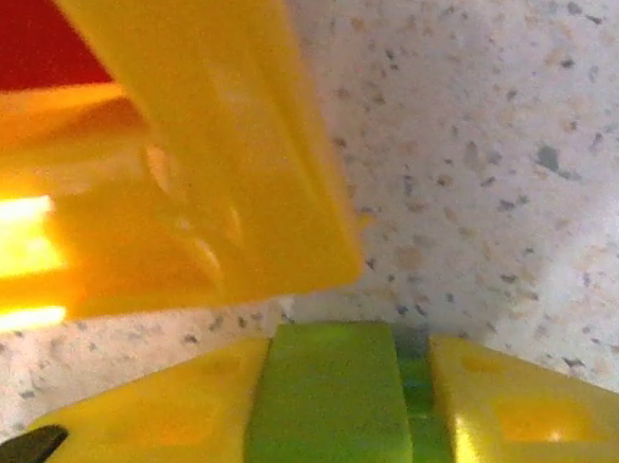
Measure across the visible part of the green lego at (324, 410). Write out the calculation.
Real size ≈ 2.0 cm
Edges: (251, 410), (407, 410)
Size in the image = 407 - 251 = 156 px
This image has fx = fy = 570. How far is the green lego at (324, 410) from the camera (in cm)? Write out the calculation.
Distance from the camera = focal length * real size / size in the image = 570 * 2.0 / 156 = 7.3 cm
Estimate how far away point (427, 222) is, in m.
0.091
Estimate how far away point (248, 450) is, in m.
0.066
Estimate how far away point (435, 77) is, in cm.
8.7
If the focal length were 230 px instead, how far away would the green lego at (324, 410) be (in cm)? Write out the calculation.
Distance from the camera = focal length * real size / size in the image = 230 * 2.0 / 156 = 2.9 cm
